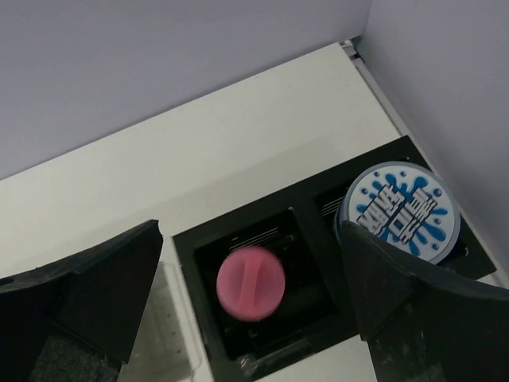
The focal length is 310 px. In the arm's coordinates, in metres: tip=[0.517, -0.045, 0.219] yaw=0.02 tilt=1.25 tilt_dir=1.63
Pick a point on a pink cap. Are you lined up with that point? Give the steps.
Pink cap: at (250, 286)
Where the gripper would land if it went straight down: (260, 246)
Error right in the image ≈ -0.006 m
Error up in the image ≈ -0.023 m
Image right, in the arm's axes = (cos(yaw), sin(yaw)) = (cos(0.02), sin(0.02)) = (1.000, 0.020)
Image up, in the arm's axes = (-sin(yaw), cos(yaw)) = (-0.020, 1.000)
Move = error right × image right + error up × image up = -0.006 × (1.000, 0.020) + (-0.023) × (-0.020, 1.000) = (-0.006, -0.023) m
Goal = tip + move = (0.517, -0.045) + (-0.006, -0.023) = (0.511, -0.068) m
Length of the move = √((-0.006)² + (-0.023)²) = 0.024 m
Lined up (within 0.02 m)? 0.024 ≥ 0.02, so no
